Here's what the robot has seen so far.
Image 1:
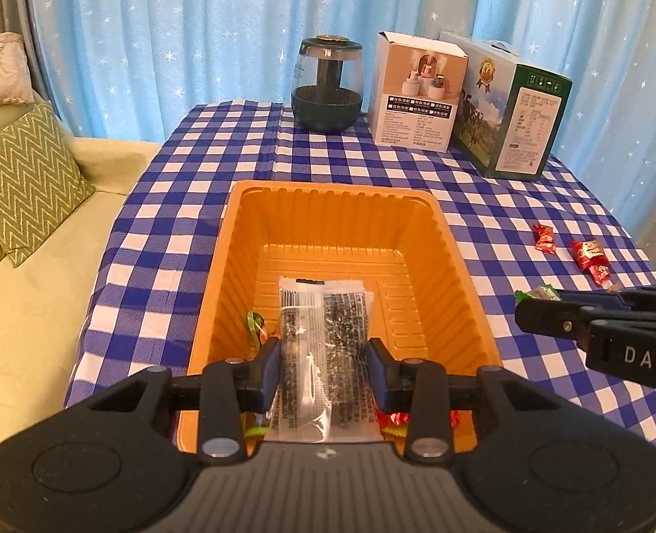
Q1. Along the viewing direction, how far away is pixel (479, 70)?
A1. around 48.8 cm

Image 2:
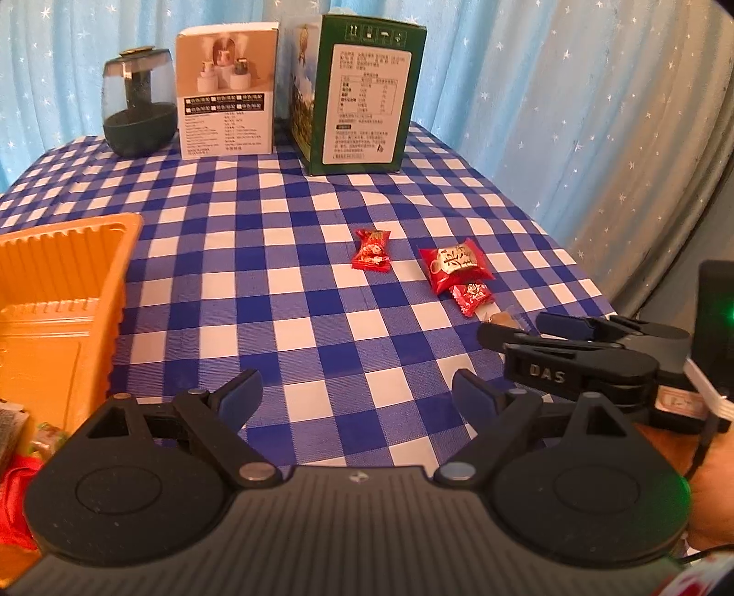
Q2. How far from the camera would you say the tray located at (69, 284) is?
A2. around 21.2 cm

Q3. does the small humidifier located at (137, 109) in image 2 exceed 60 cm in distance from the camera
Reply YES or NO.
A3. NO

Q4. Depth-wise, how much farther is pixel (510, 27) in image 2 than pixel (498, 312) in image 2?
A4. around 22.2 cm

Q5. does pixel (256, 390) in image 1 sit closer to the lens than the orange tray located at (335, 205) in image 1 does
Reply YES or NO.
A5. YES

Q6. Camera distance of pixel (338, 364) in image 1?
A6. around 14.4 cm

